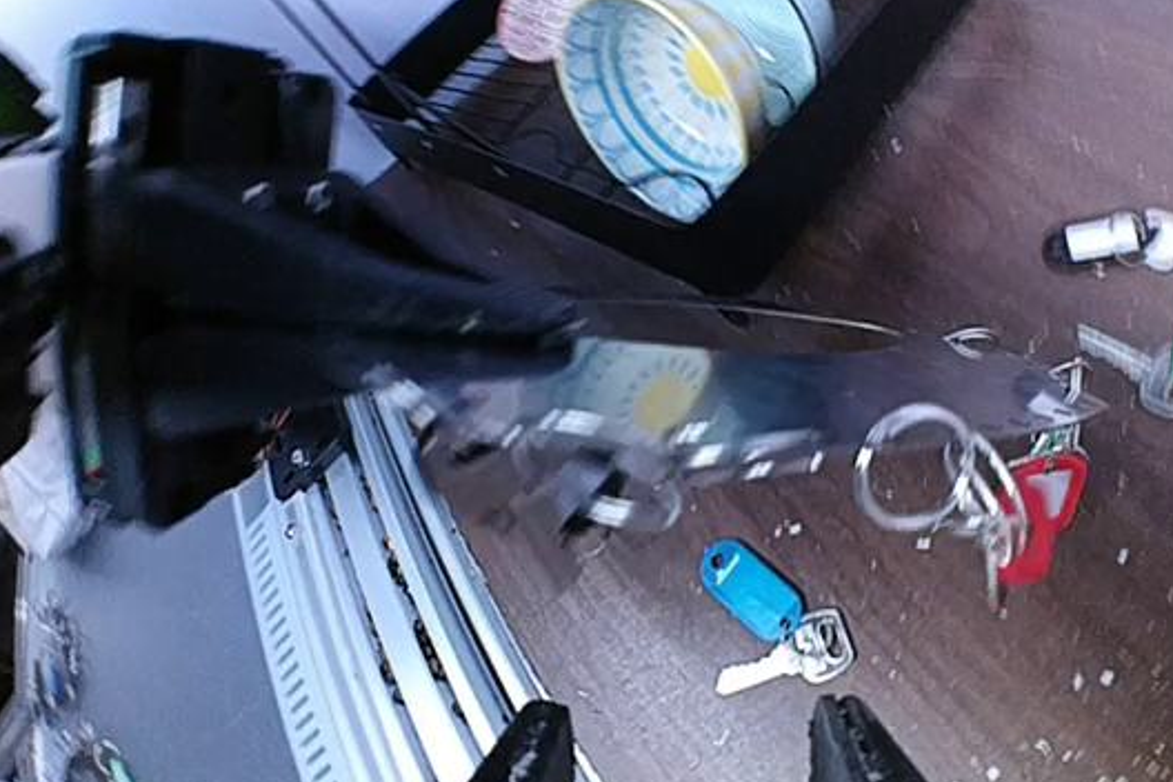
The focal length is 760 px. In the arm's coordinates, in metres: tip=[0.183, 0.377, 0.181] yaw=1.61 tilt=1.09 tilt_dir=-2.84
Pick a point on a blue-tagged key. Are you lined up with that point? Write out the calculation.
Blue-tagged key: at (752, 587)
Where the gripper would land if lowered vertically: (915, 756)
Error right in the picture ≈ -0.054 m
Error up in the picture ≈ 0.070 m
Picture right, in the arm's axes = (cos(yaw), sin(yaw)) = (cos(1.61), sin(1.61)) = (-0.039, 0.999)
Picture up, in the arm's axes = (-sin(yaw), cos(yaw)) = (-0.999, -0.039)
Move = error right * picture right + error up * picture up = -0.054 * (-0.039, 0.999) + 0.070 * (-0.999, -0.039) = (-0.068, -0.057) m
Goal = tip + move = (0.183, 0.377) + (-0.068, -0.057) = (0.115, 0.320) m
Distance to move = sqrt((-0.068)^2 + (-0.057)^2) = 0.089 m
Lined up (within 0.02 m)? 0.089 >= 0.02, so no
